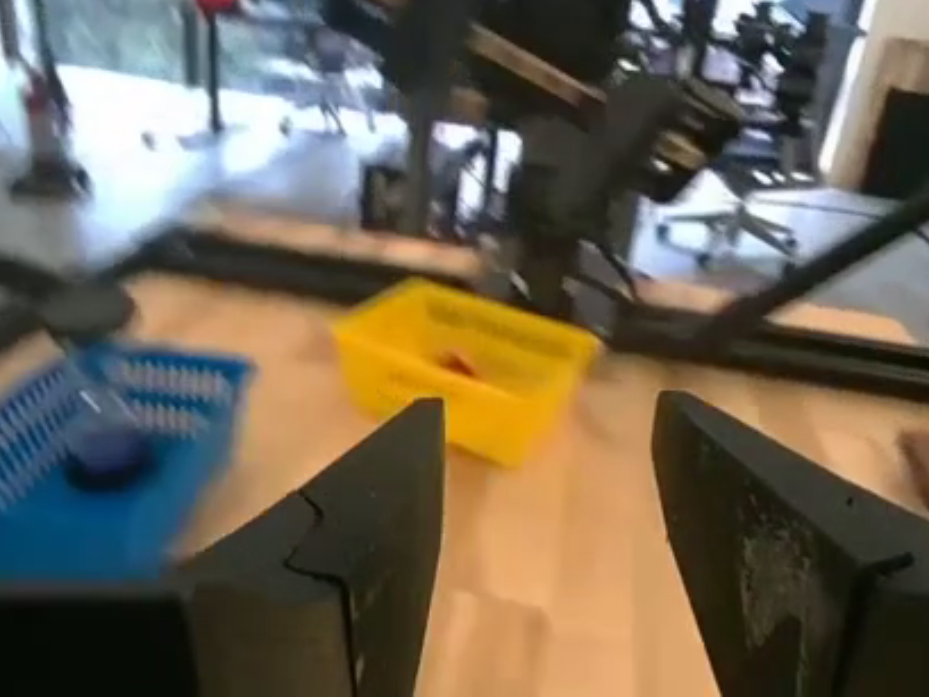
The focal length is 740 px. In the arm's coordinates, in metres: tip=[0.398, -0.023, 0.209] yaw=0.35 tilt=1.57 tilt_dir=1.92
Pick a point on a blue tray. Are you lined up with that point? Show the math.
Blue tray: pixel (3, 523)
Where the gripper would land, going straight down: below the picture
Gap right in the picture ≈ -0.198 m
Gap up in the picture ≈ 0.154 m
Picture right, in the arm's axes = (cos(yaw), sin(yaw)) = (cos(0.35), sin(0.35)) = (0.939, 0.343)
Picture up, in the arm's axes = (-sin(yaw), cos(yaw)) = (-0.343, 0.939)
Move = gap right × picture right + gap up × picture up = -0.198 × (0.939, 0.343) + 0.154 × (-0.343, 0.939) = (-0.239, 0.077) m
Goal = tip + move = (0.398, -0.023) + (-0.239, 0.077) = (0.159, 0.054) m
Length of the move = √((-0.239)² + 0.077²) = 0.251 m
Lined up (within 0.02 m)? 0.251 ≥ 0.02, so no
